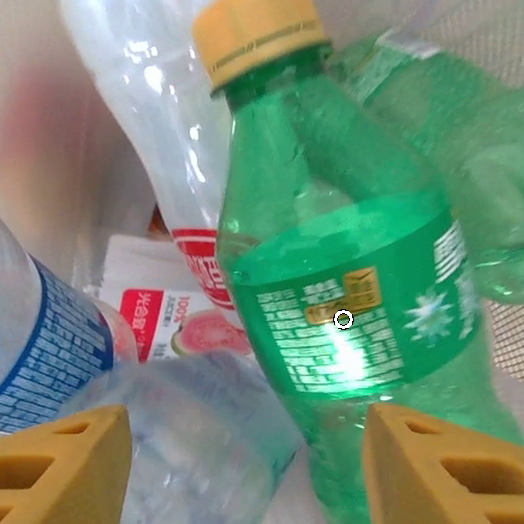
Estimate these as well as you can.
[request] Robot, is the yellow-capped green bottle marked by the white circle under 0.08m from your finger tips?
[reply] yes
